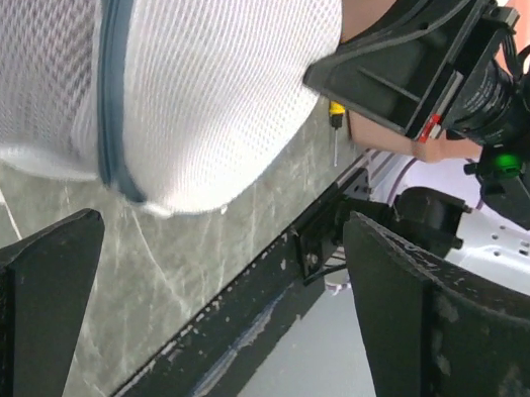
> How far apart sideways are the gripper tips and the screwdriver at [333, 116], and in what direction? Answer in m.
right: 0.121
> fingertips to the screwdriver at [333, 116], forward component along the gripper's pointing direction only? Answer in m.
0.313
